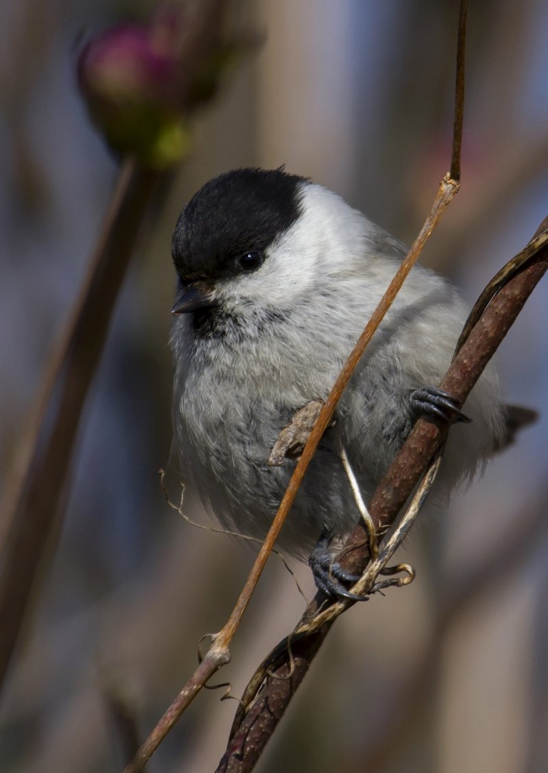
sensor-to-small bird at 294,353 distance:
16.7cm
